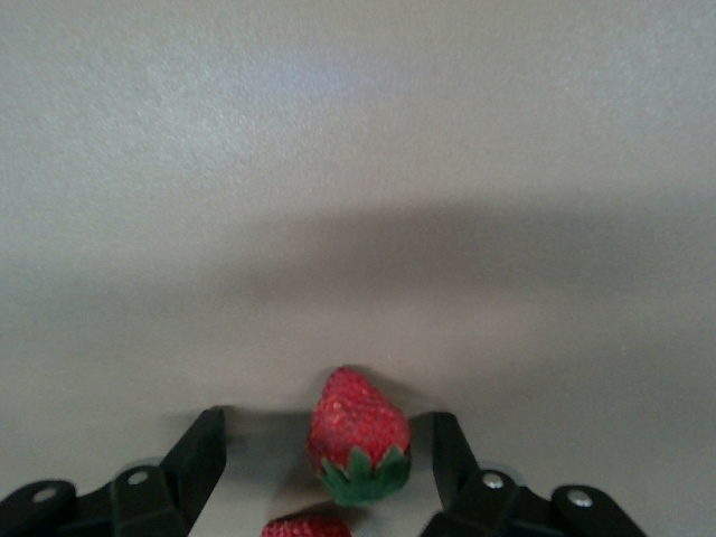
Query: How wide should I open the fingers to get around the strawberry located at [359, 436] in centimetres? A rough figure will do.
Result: 3 centimeters
